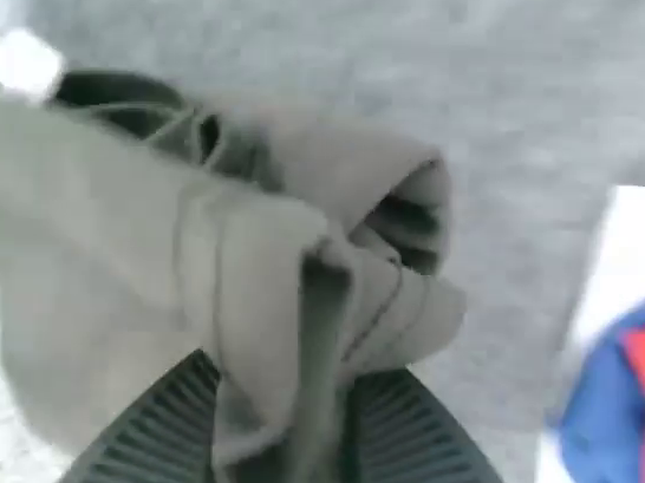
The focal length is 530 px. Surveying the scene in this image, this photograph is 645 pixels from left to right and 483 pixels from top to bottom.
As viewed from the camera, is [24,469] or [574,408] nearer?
[574,408]

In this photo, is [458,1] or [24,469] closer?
[458,1]

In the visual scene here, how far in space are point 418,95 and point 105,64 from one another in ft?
0.354

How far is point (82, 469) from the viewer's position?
0.082m

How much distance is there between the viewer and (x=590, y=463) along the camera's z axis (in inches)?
7.46

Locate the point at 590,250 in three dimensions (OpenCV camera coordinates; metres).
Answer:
(0.102, 0.004, 0.204)

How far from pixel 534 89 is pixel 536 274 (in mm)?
70

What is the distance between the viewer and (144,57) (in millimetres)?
184

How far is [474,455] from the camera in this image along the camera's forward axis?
0.087 metres

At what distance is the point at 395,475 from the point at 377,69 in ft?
0.460

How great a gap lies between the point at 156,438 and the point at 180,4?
0.474 ft

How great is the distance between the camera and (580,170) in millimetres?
196

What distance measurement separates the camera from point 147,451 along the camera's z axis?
0.284 feet

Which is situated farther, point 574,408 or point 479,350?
point 479,350

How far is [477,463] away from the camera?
8.5cm

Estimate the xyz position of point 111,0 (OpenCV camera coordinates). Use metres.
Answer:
(-0.069, -0.079, 0.179)

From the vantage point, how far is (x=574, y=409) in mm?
181

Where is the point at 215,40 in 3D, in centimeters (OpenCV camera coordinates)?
(-3.6, -6.8, 18.2)

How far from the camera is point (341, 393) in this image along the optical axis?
4.08 inches

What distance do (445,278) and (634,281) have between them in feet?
0.219
